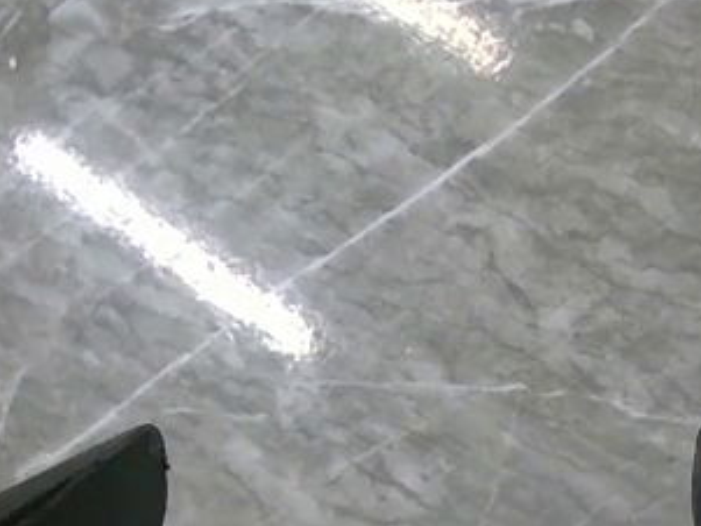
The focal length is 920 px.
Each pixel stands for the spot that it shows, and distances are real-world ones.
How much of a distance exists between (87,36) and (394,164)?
13.6 centimetres

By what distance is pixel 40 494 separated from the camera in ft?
0.38

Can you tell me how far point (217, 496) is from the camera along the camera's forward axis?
384mm

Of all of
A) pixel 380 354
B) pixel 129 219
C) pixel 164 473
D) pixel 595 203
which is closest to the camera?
pixel 164 473

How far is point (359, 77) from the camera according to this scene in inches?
14.08

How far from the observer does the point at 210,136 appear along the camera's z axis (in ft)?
1.23

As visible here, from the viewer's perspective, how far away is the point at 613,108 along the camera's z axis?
1.088ft

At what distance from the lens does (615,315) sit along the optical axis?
13.19 inches

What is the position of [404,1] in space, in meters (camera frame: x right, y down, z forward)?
(0.021, -0.098, 0.351)

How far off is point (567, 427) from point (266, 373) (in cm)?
12.2

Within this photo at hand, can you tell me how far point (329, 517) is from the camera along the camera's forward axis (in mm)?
371

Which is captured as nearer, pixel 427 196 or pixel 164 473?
pixel 164 473

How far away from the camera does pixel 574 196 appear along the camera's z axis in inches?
13.28

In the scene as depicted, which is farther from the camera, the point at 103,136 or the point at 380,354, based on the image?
the point at 103,136

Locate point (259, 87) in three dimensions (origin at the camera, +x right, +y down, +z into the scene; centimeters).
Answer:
(-3.4, -6.8, 36.9)

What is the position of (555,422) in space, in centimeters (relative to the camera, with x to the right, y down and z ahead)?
(7.9, 6.1, 34.3)

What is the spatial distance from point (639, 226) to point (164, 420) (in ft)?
0.68

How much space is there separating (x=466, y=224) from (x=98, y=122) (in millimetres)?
156

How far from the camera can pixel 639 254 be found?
33.2cm

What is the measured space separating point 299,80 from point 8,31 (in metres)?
0.13

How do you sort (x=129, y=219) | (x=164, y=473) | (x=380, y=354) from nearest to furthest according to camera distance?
1. (x=164, y=473)
2. (x=380, y=354)
3. (x=129, y=219)

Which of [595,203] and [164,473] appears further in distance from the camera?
[595,203]

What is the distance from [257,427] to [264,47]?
151 mm
